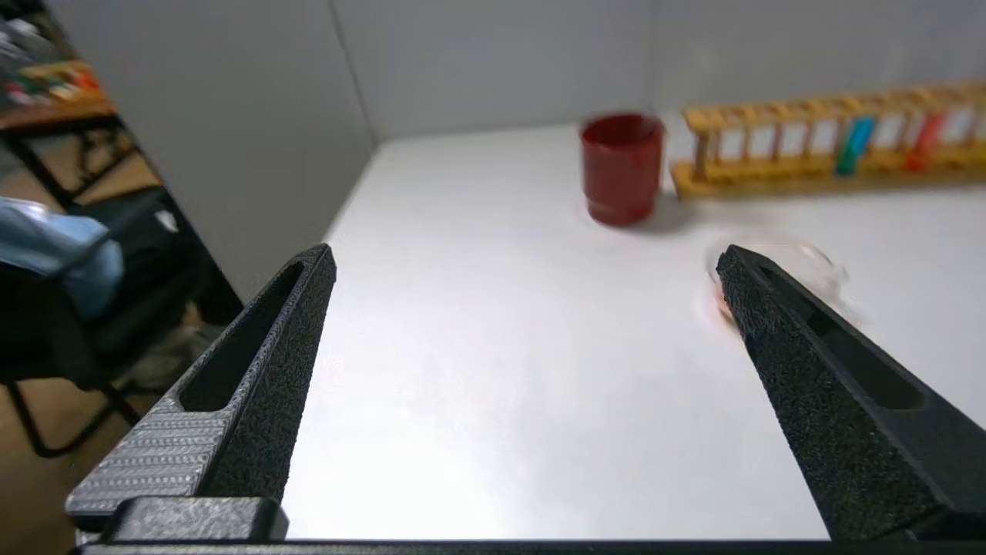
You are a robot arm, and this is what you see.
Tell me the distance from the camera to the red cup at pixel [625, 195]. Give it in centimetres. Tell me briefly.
48.0 centimetres from the camera.
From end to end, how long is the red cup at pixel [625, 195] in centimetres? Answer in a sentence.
I'd put the red cup at pixel [625, 195] at 11.4 centimetres.
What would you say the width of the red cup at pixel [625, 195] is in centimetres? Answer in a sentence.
It's about 7.1 centimetres across.
